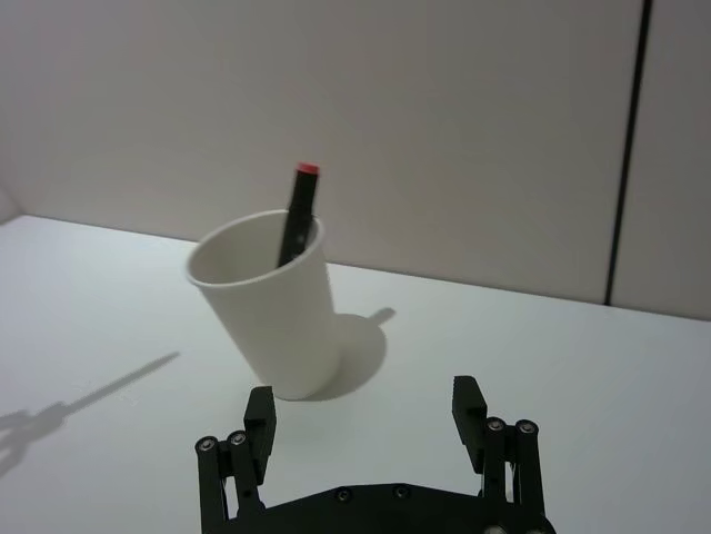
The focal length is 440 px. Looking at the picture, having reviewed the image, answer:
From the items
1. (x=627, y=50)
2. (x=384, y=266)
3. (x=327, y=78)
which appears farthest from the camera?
(x=384, y=266)

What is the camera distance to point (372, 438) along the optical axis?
27.2 cm

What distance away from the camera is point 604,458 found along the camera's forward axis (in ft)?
0.755

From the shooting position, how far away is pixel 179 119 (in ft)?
1.464

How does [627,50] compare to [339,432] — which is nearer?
[627,50]

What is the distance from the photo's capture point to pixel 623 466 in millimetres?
225

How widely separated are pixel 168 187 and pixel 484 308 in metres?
0.399

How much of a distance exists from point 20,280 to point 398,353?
1.725ft

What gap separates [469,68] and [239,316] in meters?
0.209

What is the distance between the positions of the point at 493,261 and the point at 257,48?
10.11 inches

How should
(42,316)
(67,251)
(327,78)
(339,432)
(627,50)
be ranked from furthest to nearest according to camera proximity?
(67,251) > (42,316) > (327,78) > (339,432) > (627,50)

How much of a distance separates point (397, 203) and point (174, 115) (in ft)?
0.832

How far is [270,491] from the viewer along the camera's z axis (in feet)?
0.860

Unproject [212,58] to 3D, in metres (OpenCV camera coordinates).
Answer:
(-0.125, -0.183, 0.381)

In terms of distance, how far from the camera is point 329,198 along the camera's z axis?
406 mm

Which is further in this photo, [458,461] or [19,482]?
[19,482]

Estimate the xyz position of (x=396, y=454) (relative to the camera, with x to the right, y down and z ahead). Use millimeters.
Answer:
(24, 112, 261)

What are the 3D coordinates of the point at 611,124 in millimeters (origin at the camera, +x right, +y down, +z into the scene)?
(147, -82, 248)

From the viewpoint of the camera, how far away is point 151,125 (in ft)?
1.556

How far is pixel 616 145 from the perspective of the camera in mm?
254

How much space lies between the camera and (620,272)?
0.979 feet

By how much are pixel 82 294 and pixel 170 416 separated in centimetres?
26.6
